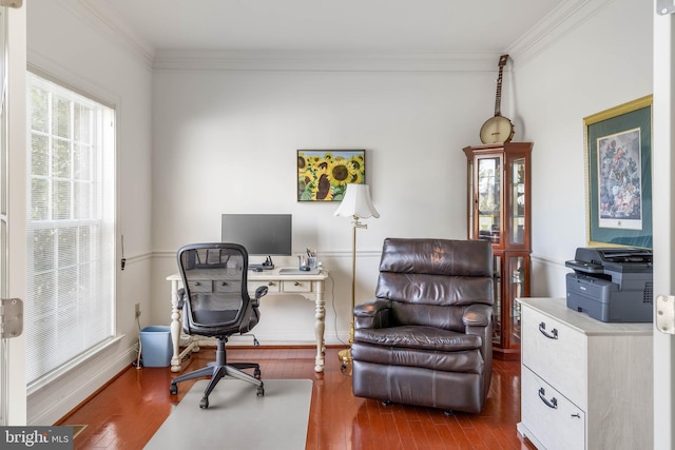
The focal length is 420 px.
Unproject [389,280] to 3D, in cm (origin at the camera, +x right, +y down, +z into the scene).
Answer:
(40, 43, 323)

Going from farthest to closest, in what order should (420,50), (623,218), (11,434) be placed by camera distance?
(420,50) → (623,218) → (11,434)

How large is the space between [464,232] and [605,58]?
1.85 meters

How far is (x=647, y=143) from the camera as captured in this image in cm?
230

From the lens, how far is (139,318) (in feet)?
12.2

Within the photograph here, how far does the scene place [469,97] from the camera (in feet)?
13.1

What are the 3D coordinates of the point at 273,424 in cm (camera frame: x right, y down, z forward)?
(-38, 120, 251)

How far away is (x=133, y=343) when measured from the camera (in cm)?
357

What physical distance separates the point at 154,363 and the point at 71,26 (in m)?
2.56

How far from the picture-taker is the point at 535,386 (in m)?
2.27

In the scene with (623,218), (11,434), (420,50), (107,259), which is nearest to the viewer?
(11,434)

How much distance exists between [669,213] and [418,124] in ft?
10.1

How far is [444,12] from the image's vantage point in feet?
10.4

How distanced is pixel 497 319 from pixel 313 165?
219 centimetres

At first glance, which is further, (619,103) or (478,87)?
(478,87)

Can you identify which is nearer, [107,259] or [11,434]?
[11,434]

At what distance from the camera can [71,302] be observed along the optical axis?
2.79 metres

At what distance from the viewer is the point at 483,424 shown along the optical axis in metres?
2.53

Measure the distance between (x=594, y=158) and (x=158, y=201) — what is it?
3.63m

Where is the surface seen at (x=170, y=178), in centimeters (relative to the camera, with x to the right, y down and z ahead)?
(-160, -44, 398)

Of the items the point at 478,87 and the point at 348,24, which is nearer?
the point at 348,24

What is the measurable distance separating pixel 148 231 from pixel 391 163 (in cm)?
239

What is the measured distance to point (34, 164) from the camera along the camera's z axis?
8.06ft
